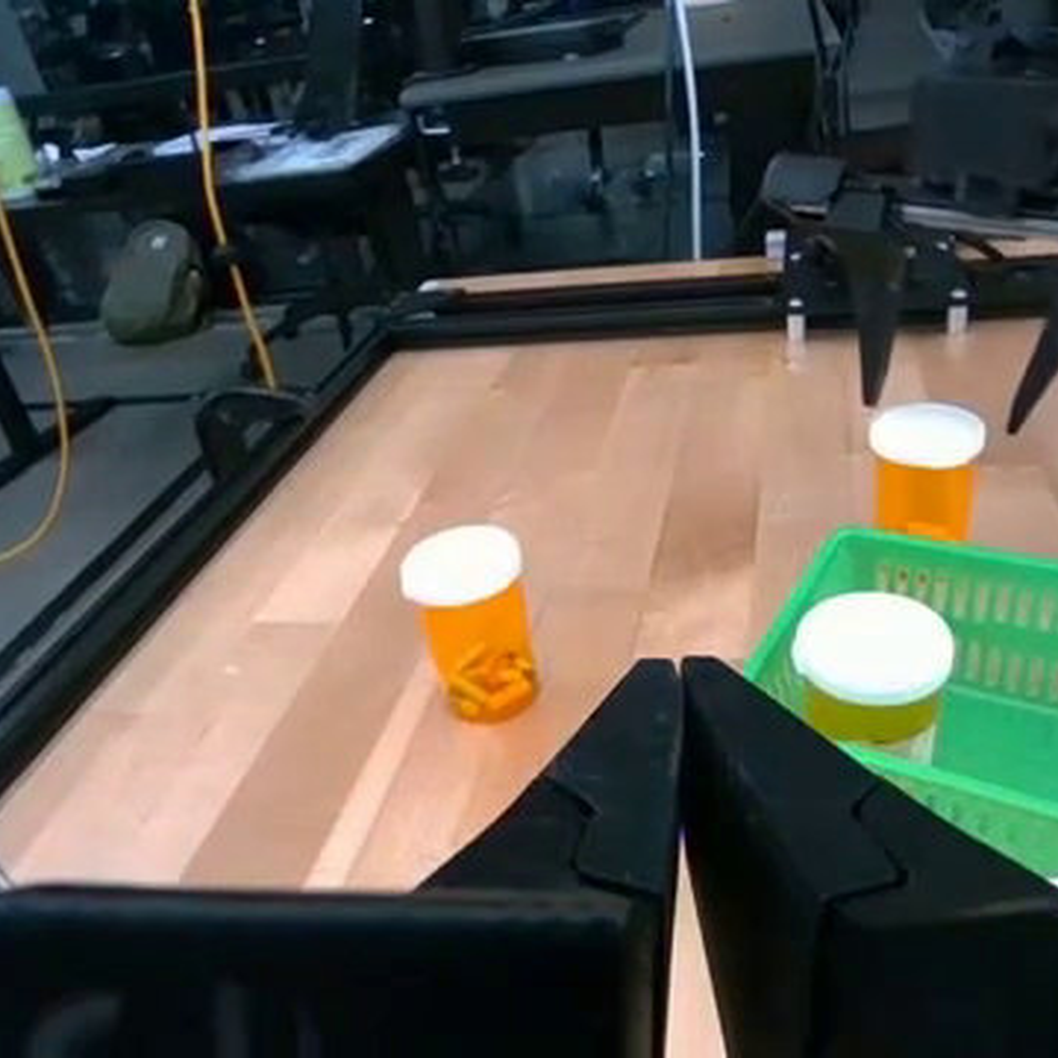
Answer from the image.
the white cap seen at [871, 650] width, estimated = 5 centimetres
